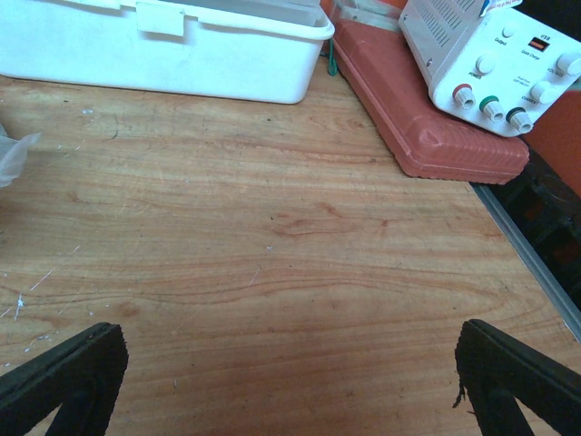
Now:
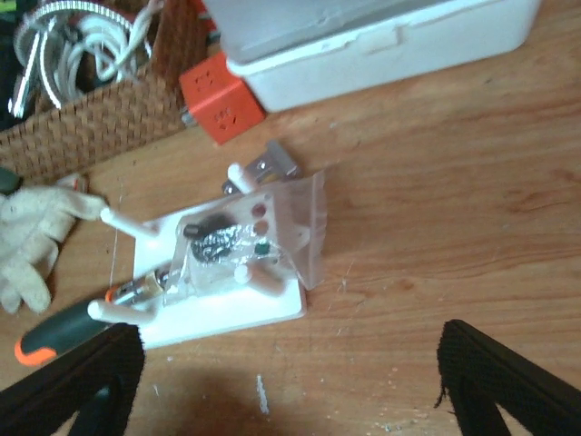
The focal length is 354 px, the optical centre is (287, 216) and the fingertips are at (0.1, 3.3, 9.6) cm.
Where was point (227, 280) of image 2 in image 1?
out of view
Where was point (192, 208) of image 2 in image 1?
out of view
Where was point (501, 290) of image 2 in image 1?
[256, 320]
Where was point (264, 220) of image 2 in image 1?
out of view
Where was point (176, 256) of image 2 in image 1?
out of view
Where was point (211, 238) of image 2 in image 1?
out of view
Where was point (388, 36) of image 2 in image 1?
[174, 22]
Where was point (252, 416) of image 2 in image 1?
out of view
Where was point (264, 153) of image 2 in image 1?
out of view
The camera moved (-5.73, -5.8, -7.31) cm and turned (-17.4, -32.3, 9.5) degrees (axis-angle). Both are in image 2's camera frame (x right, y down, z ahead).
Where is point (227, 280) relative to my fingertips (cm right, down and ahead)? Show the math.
Same point in image 1: out of view, so can't triangulate
Depth by eye ≈ 26.7 cm
Right of the camera = (x - centre x) · depth / focal length = (227 - 287) · 26.7 / 354 = -4.5 cm
Down from the camera = (y - centre y) · depth / focal length = (280 - 216) · 26.7 / 354 = 4.8 cm
Offset = (right, down, depth) - fingertips = (-4.5, 4.8, 26.7) - (0.1, 3.3, 9.6) = (-4.6, 1.5, 17.1) cm
Between the fingers? no
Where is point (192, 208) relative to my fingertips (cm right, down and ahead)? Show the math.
Same point in image 1: out of view, so can't triangulate
Depth by eye ≈ 34.1 cm
Right of the camera = (x - centre x) · depth / focal length = (192 - 287) · 34.1 / 354 = -9.2 cm
Down from the camera = (y - centre y) · depth / focal length = (208 - 216) · 34.1 / 354 = -0.8 cm
Offset = (right, down, depth) - fingertips = (-9.2, -0.8, 34.1) - (0.1, 3.3, 9.6) = (-9.3, -4.1, 24.5) cm
Between the fingers? no
